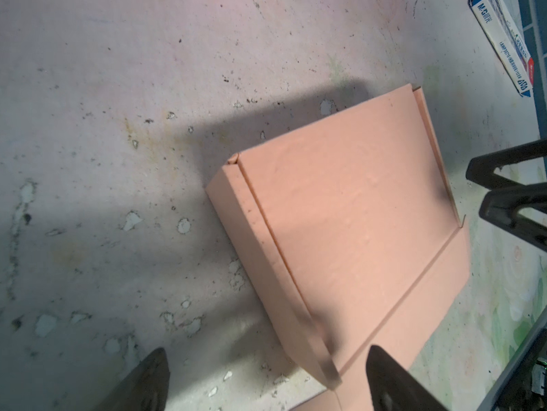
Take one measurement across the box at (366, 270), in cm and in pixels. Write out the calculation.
Physical size ~ 13.5 cm
Edges: (308, 125), (405, 367)
Size in pixels = sqrt((405 - 308)**2 + (367 - 125)**2) = 261 px
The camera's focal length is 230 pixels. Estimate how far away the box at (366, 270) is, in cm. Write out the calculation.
Depth = focal length * physical size / size in pixels = 230 * 13.5 / 261 = 11.9 cm
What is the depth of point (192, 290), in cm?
11.9
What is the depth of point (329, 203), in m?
0.111
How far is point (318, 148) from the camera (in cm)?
11.1
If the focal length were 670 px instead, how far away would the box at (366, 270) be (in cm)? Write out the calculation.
Depth = focal length * physical size / size in pixels = 670 * 13.5 / 261 = 34.7 cm
